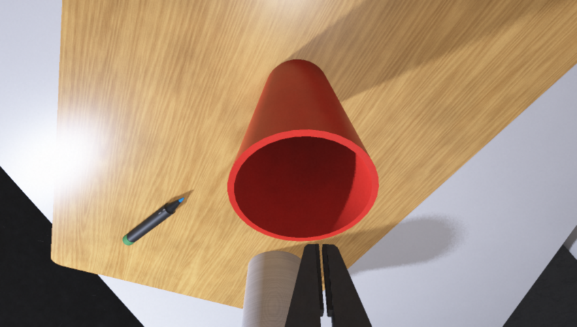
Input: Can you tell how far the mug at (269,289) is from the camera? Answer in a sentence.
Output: The range from the camera to the mug at (269,289) is 0.308 metres.
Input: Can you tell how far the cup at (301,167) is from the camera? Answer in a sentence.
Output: The range from the camera to the cup at (301,167) is 0.192 metres.
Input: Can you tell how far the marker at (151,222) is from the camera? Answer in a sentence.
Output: The range from the camera to the marker at (151,222) is 0.297 metres.
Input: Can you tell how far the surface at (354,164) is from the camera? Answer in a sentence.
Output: The range from the camera to the surface at (354,164) is 0.158 metres.
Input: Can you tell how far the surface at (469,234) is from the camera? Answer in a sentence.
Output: The range from the camera to the surface at (469,234) is 0.330 metres.
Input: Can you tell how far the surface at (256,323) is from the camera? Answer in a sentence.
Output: The range from the camera to the surface at (256,323) is 0.284 metres.
